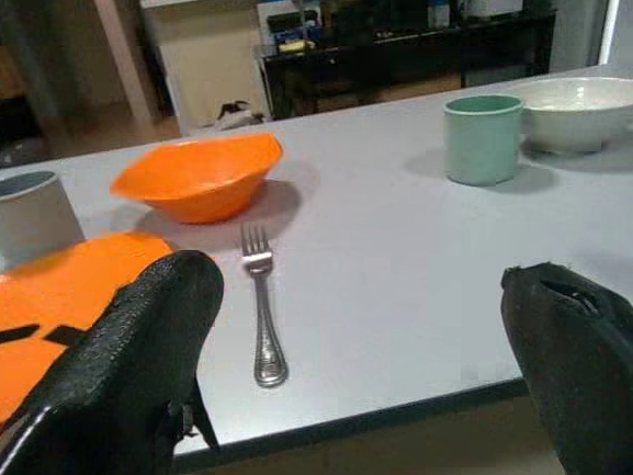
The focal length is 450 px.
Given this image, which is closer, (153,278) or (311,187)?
(153,278)

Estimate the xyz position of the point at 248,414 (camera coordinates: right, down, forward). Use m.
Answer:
(-0.038, 0.100, 0.255)

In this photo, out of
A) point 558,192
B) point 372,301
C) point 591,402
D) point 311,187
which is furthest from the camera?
point 311,187

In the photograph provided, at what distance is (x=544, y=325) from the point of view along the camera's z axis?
0.270 ft

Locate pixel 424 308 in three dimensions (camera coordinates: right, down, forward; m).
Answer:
(0.075, 0.050, 0.310)

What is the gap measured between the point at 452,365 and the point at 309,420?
3.48 inches

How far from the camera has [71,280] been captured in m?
0.401

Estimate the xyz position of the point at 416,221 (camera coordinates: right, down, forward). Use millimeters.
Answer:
(94, -15, 422)

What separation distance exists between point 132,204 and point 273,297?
30.4cm

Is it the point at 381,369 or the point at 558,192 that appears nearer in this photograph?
the point at 381,369

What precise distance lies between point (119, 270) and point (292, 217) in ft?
0.562

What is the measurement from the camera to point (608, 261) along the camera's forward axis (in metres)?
0.327

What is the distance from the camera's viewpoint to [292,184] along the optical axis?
543mm

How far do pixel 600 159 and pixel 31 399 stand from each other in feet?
1.848

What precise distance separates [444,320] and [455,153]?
233 mm

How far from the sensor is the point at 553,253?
34.5 cm

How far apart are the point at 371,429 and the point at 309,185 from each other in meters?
0.336

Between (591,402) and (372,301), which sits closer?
(591,402)

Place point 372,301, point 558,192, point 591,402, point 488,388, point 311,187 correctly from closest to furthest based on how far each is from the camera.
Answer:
point 591,402, point 488,388, point 372,301, point 558,192, point 311,187

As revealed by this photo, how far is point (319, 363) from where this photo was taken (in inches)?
11.03

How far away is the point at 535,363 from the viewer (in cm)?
8.6

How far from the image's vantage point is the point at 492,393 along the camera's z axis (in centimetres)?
24.7

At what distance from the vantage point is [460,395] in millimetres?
246
